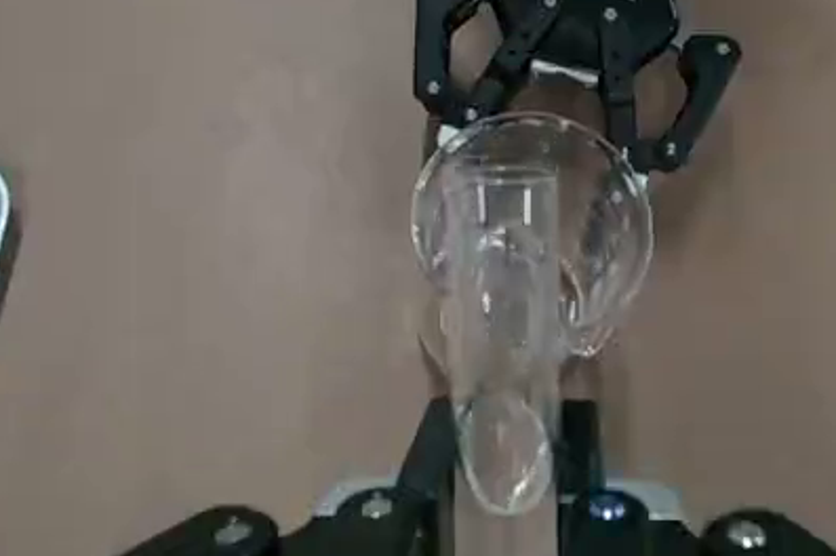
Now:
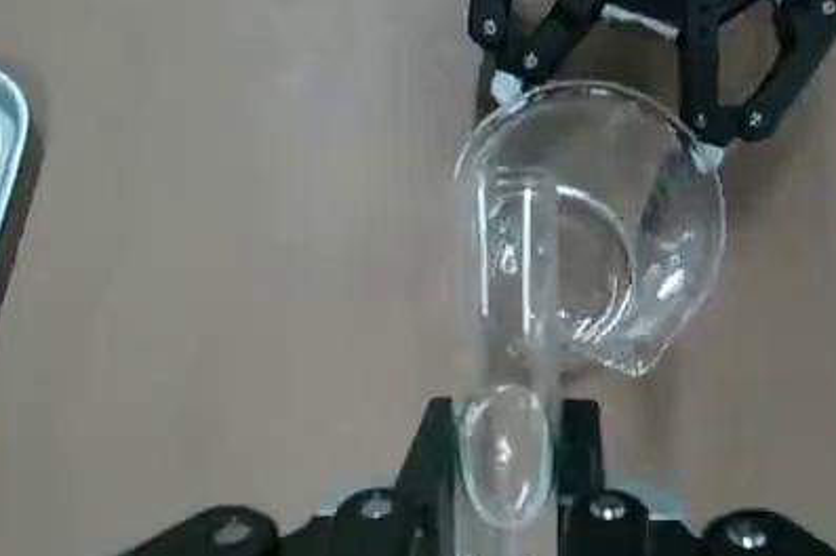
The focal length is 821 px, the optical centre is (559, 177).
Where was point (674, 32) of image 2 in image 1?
[594, 80]
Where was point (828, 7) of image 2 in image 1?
[722, 49]
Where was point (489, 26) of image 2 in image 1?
[433, 86]
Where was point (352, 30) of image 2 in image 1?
[307, 106]
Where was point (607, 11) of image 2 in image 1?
[535, 66]
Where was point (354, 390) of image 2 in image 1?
[329, 428]
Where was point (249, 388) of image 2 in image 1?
[228, 434]
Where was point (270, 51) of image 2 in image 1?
[233, 129]
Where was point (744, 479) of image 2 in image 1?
[697, 478]
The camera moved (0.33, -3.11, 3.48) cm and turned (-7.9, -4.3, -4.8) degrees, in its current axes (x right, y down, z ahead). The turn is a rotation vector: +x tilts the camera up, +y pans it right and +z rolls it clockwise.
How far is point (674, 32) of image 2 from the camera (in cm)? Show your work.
Same point in image 1: (594, 80)
Lens distortion: small
Corrected for the turn = (594, 80) rotated by (7.9, 4.3, 4.8) degrees = (671, -32)
Shift in y = -32 − 32 = -64 px
Pixels from centre = -32 − 177 = -209 px
Depth = (focal length × move down − pixels from centre × move ahead) / shift = (821 × (-3.11) − (-209) × 3.48) / (-64) = (-2553.31 − (-727.32)) / (-64) = -1825.99 / (-64) = 28.5 cm
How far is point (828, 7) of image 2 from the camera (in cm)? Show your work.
Same point in image 1: (722, 49)
Lens distortion: small
Corrected for the turn = (722, 49) rotated by (7.9, 4.3, 4.8) degrees = (809, -56)
Shift in y = -56 − 7 = -63 px
Pixels from centre = -56 − 177 = -233 px
Depth = (focal length × move down − pixels from centre × move ahead) / shift = (821 × (-3.11) − (-233) × 3.48) / (-63) = (-2553.31 − (-810.84)) / (-63) = -1742.47 / (-63) = 27.7 cm
